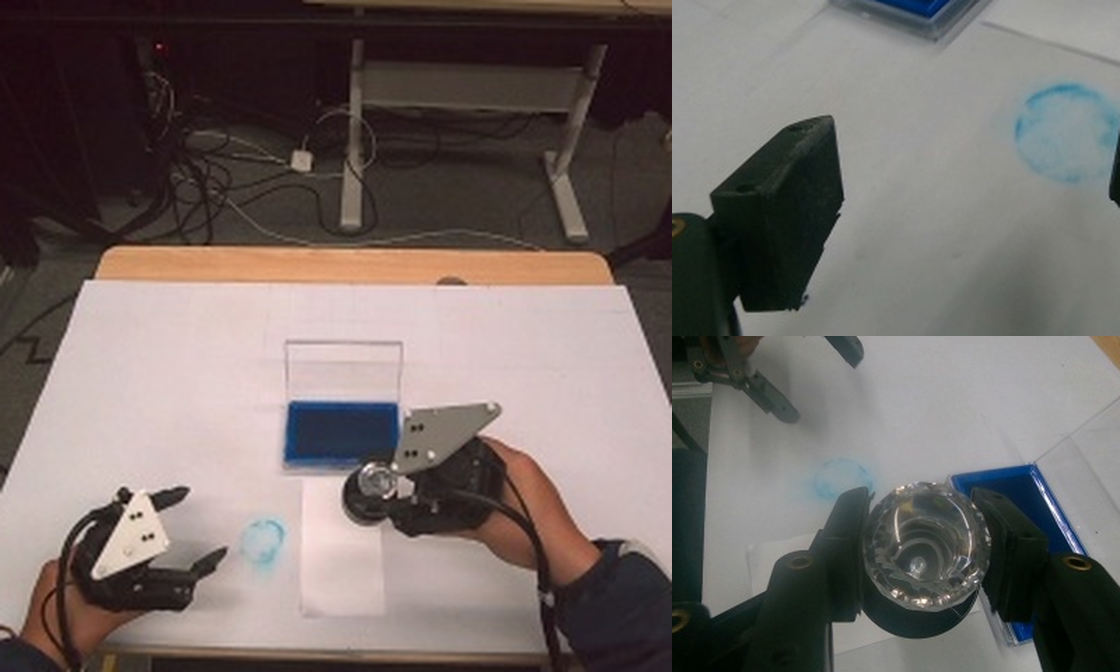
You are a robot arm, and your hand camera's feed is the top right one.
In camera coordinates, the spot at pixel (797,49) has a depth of 235 millimetres.
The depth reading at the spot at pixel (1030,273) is 125 millimetres.
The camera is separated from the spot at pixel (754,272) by 81 millimetres.
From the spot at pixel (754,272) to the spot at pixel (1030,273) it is 86 millimetres.
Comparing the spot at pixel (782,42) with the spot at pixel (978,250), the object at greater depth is the spot at pixel (782,42).
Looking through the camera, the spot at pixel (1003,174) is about 149 millimetres away.
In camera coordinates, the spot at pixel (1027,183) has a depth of 143 millimetres.
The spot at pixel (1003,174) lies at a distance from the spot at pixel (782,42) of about 162 millimetres.
